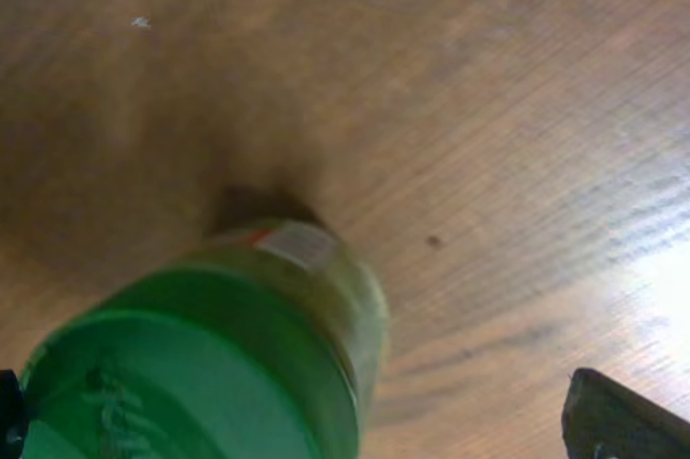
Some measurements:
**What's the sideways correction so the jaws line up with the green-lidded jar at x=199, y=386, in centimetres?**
left 1.6 cm

